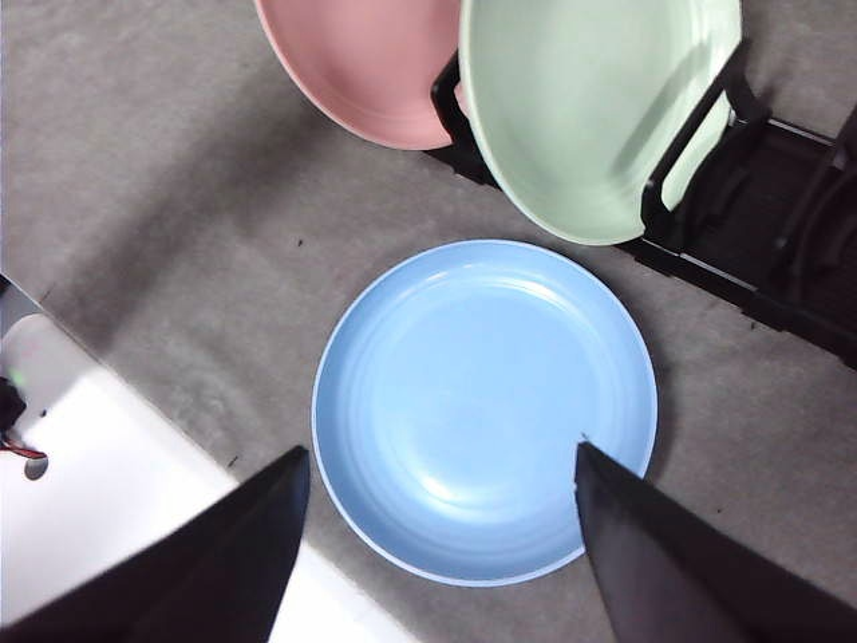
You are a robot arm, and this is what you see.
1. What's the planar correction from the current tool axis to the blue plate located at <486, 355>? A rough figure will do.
3 centimeters to the right / 8 centimeters down
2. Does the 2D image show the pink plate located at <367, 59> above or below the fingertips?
above
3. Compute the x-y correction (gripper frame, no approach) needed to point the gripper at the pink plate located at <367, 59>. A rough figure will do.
5 centimeters to the left / 9 centimeters up
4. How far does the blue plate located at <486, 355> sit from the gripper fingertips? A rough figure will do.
~25 centimeters
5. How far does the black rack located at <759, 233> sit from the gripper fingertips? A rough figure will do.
~31 centimeters
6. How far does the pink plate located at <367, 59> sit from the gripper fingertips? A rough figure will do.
~33 centimeters
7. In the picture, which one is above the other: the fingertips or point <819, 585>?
the fingertips
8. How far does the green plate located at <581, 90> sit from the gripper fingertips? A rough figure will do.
~28 centimeters
